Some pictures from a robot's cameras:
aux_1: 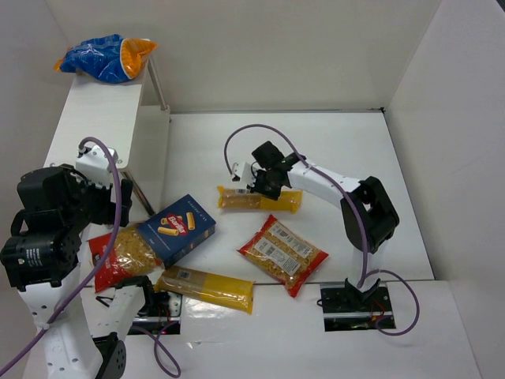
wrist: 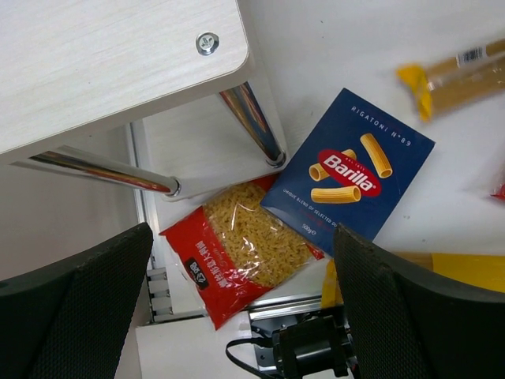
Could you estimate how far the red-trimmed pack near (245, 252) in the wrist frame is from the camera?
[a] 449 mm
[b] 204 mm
[a] 449 mm
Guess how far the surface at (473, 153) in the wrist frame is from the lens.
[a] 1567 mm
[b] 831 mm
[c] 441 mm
[c] 441 mm
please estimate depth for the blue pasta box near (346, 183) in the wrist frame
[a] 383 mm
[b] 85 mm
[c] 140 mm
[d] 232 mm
[a] 383 mm
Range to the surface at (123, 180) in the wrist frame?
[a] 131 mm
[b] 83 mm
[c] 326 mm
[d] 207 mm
[c] 326 mm
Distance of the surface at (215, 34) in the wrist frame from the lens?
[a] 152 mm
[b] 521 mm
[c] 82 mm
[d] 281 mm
[a] 152 mm
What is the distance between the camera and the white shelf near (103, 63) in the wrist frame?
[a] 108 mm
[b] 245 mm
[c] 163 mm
[c] 163 mm
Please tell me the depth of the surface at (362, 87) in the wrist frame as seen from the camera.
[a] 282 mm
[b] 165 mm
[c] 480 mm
[c] 480 mm
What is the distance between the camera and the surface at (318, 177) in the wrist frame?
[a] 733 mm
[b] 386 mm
[b] 386 mm
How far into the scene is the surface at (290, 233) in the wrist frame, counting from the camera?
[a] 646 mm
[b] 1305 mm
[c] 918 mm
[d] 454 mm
[d] 454 mm
